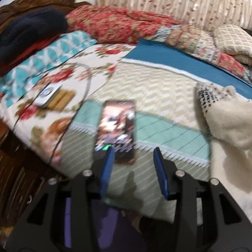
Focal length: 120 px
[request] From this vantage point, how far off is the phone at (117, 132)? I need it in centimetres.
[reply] About 24.3 centimetres.
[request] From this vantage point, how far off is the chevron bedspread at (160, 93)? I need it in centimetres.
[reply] About 33.4 centimetres.
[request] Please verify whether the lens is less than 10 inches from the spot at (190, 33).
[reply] No.
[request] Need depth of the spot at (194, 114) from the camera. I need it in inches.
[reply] About 11.7 inches.
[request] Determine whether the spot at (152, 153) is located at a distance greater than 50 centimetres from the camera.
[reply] No.
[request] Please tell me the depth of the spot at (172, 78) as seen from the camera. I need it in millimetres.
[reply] About 409 millimetres.
